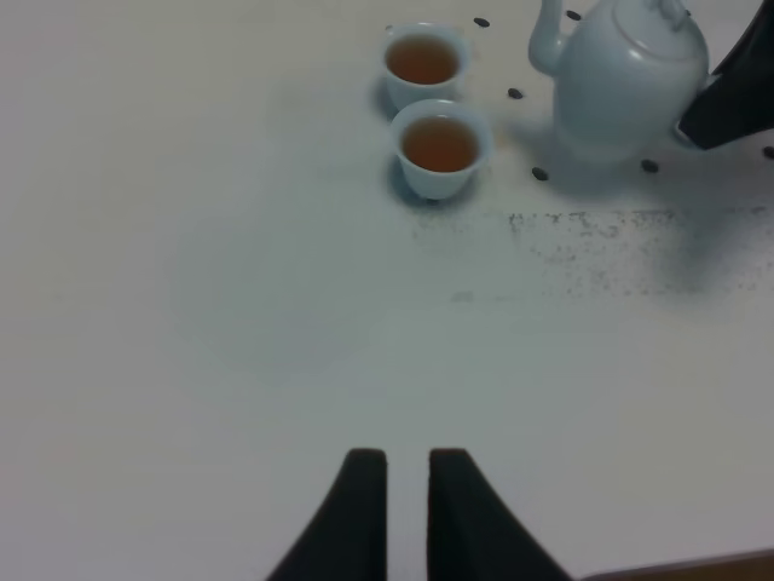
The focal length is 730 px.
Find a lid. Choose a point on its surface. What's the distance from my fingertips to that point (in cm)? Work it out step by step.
Where the fingertips would meet: at (413, 474), depth ≈ 12.4 cm
Lid: at (659, 24), depth ≈ 35.4 cm
Forward = object depth - fingertip depth = 35.4 - 12.4 = 23.0 cm
Right of the fingertips ≈ 12.4 cm
Down from the fingertips ≈ -15.9 cm
Distance = sqrt(forward^2 + right^2 + down^2) = sqrt(23.0^2 + 12.4^2 + (-15.9)^2) = 30.6 cm
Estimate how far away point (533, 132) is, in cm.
47.2
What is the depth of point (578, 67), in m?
0.379
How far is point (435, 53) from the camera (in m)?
0.459
